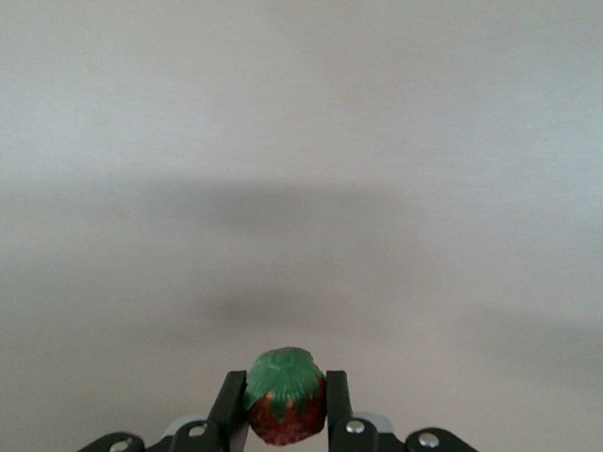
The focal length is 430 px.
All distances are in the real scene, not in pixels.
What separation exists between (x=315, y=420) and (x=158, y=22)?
29.1 centimetres

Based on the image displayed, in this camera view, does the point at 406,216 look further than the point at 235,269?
No

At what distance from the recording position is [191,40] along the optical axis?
0.306m

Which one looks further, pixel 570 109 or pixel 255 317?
pixel 255 317

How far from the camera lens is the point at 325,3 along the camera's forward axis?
0.932 ft

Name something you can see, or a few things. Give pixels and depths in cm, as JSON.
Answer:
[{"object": "strawberry", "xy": [286, 409], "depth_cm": 13.7}]

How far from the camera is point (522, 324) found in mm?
282

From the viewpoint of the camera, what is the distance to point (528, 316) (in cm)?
28.1

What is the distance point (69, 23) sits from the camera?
319 millimetres

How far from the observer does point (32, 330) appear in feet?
1.196

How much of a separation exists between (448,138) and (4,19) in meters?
0.337

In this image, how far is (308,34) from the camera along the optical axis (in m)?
0.289

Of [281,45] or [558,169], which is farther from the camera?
[281,45]

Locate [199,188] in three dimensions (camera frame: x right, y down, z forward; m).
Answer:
(-0.076, -0.028, 0.319)

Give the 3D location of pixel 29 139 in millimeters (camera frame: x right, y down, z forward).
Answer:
(-216, -68, 343)

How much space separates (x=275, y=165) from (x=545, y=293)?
204 mm

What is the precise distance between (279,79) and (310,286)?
0.486 ft

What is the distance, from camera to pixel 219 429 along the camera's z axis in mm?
120
